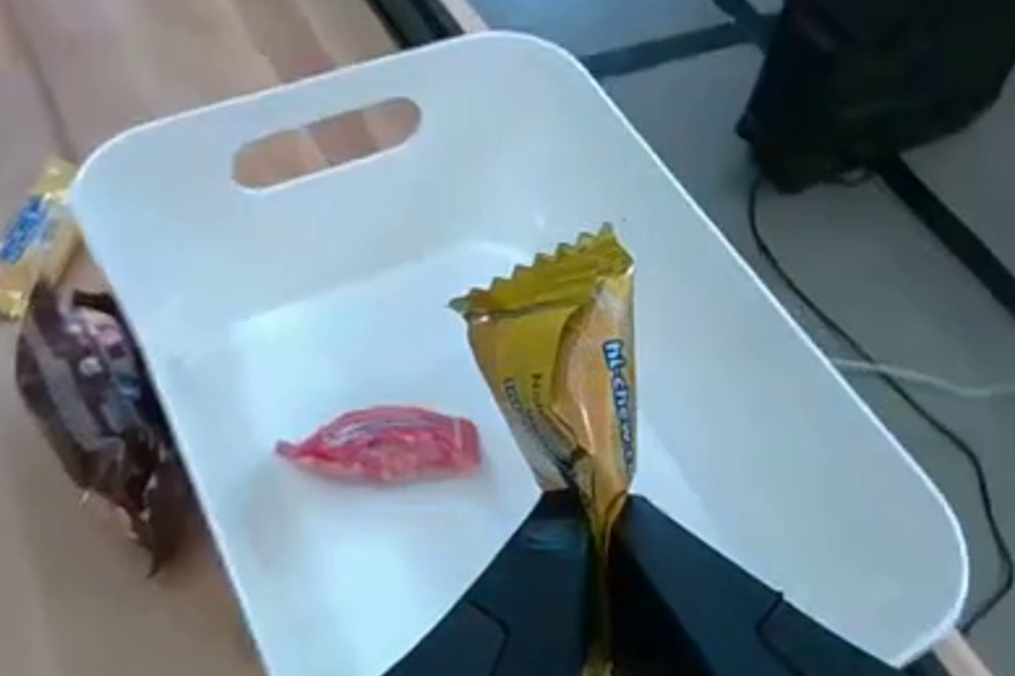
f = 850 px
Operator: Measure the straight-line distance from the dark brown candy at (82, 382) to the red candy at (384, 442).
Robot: That's roughly 85 mm.
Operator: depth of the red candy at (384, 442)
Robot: I'd estimate 243 mm.
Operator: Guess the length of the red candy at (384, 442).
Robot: 58 mm end to end.
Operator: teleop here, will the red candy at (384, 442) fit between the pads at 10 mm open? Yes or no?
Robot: no
